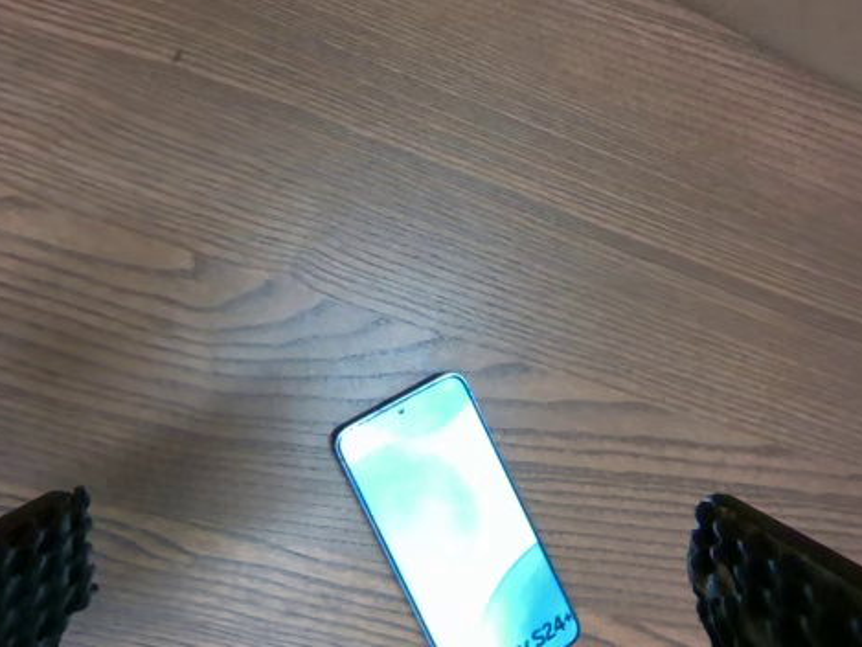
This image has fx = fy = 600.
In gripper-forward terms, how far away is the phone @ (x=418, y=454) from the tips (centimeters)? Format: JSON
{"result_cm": 16.6}
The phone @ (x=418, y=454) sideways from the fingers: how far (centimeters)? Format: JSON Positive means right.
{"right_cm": 2.3}
